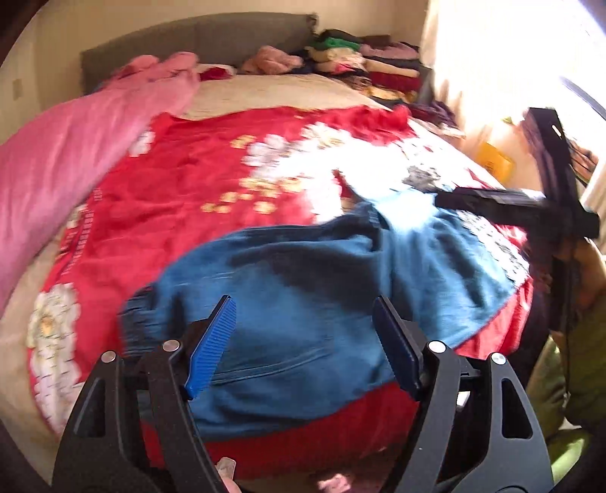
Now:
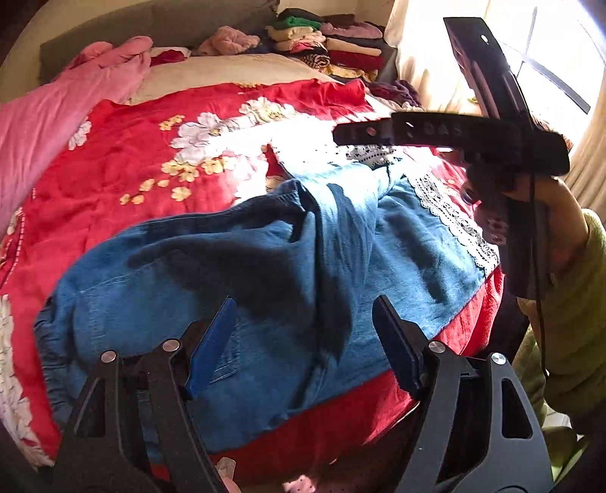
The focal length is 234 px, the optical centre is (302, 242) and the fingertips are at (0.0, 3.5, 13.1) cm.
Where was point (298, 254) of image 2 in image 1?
[378, 261]
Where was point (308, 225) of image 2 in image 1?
[384, 239]
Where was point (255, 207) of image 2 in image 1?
[341, 223]
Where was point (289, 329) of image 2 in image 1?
[369, 320]
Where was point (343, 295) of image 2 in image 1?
[409, 296]
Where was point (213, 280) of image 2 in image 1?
[311, 279]
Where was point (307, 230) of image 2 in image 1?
[384, 243]
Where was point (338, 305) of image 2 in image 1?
[405, 304]
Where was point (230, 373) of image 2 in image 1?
[325, 353]
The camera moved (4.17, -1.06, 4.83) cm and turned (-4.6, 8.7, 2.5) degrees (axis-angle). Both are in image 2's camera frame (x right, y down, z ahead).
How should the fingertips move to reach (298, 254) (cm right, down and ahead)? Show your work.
Same point in image 1: (378, 261)
Lens distortion: too large to triangulate
Depth by eye ~ 17.3 cm
Right of the camera = (x - centre x) * depth / focal length = (298 - 302) * 17.3 / 234 = -0.3 cm
Down from the camera = (y - centre y) * depth / focal length = (254 - 242) * 17.3 / 234 = 0.9 cm
From the fingertips = (right, down, depth) - fingertips = (-0.3, 0.9, 17.3) - (0.0, 3.5, 13.1) = (-0.3, -2.6, 4.2) cm
If I closed now, would that point be between the fingertips? no
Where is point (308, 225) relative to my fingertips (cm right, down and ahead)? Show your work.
Same point in image 1: (384, 239)
Lens distortion: too large to triangulate
Depth by eye ~ 18.8 cm
Right of the camera = (x - centre x) * depth / focal length = (308 - 302) * 18.8 / 234 = 0.5 cm
Down from the camera = (y - centre y) * depth / focal length = (225 - 242) * 18.8 / 234 = -1.4 cm
From the fingertips = (right, down, depth) - fingertips = (0.5, -1.4, 18.8) - (0.0, 3.5, 13.1) = (0.5, -4.9, 5.7) cm
If I closed now, would that point be between the fingertips? no
